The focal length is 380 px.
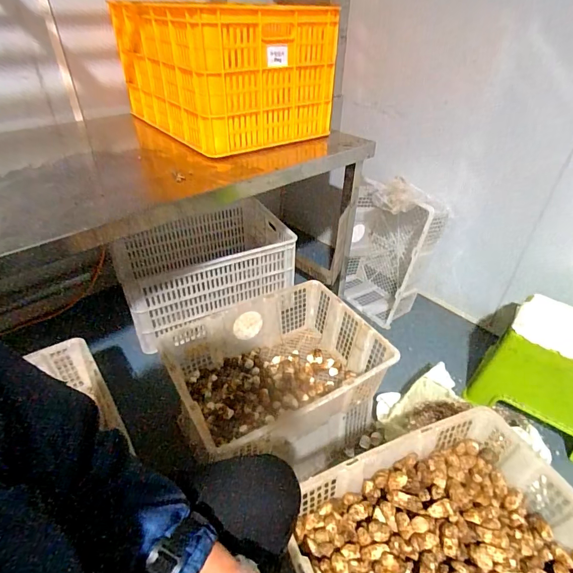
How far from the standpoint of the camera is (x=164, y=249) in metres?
1.48

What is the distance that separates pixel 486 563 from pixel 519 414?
64.7 centimetres

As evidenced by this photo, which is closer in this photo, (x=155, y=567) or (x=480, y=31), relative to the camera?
(x=155, y=567)

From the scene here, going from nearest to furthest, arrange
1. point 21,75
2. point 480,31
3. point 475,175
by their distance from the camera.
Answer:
point 21,75 → point 480,31 → point 475,175

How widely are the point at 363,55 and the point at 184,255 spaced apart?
0.98 m

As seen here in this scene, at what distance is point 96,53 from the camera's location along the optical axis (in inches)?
43.96

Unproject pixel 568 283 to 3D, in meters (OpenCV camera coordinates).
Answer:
(0.888, -0.008, 1.182)

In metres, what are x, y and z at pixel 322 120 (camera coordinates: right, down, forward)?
(0.099, -0.458, 1.063)

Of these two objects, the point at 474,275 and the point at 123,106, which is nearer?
the point at 123,106

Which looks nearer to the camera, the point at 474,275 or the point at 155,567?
the point at 155,567

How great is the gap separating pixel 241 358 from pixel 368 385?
1.100 feet

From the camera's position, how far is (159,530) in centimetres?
37.8

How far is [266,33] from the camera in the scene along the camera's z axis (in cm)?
83.6

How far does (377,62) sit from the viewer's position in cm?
132.7

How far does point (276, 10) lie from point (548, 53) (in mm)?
813

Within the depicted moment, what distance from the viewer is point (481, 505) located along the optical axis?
2.121 ft

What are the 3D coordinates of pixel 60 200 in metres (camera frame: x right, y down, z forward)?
(-0.667, -0.251, 1.132)

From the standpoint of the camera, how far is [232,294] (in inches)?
50.79

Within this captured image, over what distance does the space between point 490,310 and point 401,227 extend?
17.42 inches

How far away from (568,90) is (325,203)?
91.5cm

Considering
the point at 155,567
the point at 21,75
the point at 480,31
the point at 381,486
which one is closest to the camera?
the point at 155,567

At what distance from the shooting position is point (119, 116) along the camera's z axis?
120.6 cm

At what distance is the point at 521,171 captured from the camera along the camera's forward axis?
1.26 m
